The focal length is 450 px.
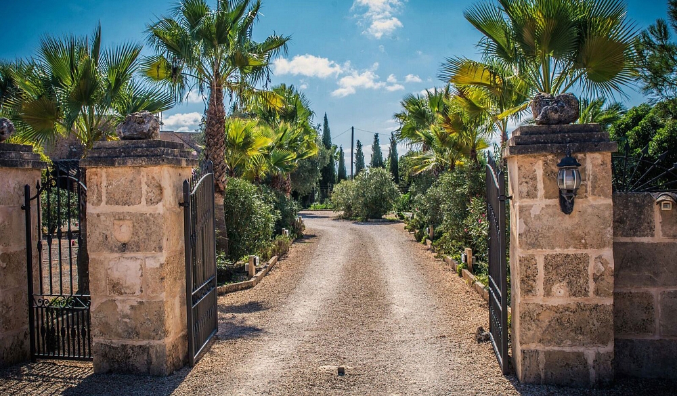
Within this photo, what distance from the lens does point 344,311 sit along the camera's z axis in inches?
274

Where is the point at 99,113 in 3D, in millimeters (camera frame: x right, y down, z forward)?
(-3680, -1301, 6844)

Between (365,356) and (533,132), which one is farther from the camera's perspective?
(365,356)

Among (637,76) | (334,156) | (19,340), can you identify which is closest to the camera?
(19,340)

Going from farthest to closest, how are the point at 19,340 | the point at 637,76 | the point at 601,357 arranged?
the point at 637,76 > the point at 19,340 > the point at 601,357

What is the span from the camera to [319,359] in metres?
4.88

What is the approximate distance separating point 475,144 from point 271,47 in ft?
19.8

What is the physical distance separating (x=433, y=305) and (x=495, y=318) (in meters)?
2.50

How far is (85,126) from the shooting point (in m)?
6.75

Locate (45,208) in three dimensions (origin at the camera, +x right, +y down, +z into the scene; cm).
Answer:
(-811, 30, 1233)

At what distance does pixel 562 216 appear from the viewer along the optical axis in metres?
3.87

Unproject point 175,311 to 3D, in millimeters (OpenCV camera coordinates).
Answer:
(-1617, 1130, 4422)

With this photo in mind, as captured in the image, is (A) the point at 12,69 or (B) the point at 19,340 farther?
(A) the point at 12,69

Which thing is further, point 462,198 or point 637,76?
point 462,198

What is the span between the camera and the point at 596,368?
154 inches

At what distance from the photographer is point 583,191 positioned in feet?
12.6

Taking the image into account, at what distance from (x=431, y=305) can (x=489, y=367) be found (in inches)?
110

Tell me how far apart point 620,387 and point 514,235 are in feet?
5.24

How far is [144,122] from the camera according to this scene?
4.39 meters

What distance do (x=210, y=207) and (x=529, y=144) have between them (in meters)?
3.50

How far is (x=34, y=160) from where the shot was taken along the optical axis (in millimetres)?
4855

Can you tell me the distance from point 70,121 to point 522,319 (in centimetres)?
621

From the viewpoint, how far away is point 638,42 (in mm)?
6441
